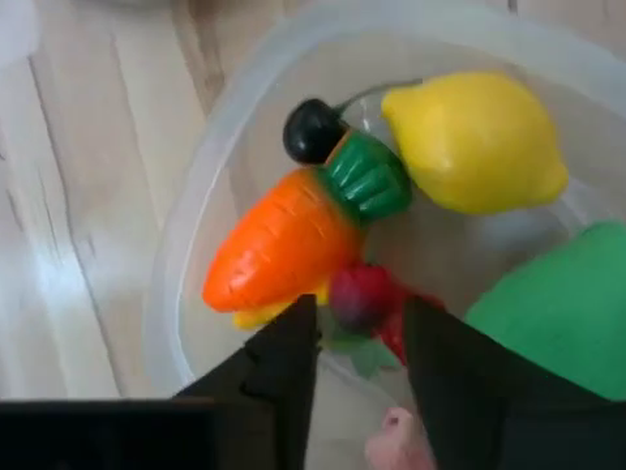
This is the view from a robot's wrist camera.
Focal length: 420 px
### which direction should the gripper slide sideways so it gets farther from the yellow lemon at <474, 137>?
Left.

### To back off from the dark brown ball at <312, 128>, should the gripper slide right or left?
Right.

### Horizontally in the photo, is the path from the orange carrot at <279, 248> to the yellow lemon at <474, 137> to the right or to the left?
Right.

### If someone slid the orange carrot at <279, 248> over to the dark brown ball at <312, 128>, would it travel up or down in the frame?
Up.

